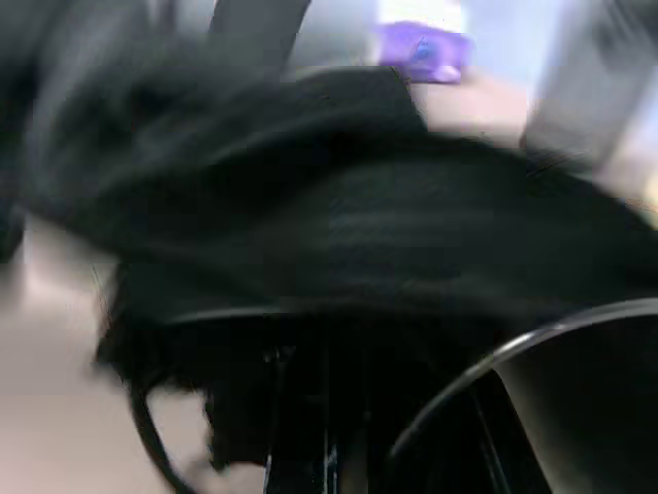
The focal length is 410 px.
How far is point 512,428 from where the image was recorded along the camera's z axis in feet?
0.181

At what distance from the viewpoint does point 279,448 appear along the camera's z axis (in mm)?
54

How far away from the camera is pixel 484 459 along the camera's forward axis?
0.055 meters

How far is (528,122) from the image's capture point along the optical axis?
408mm

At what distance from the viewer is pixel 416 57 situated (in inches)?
22.07

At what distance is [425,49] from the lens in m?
0.555
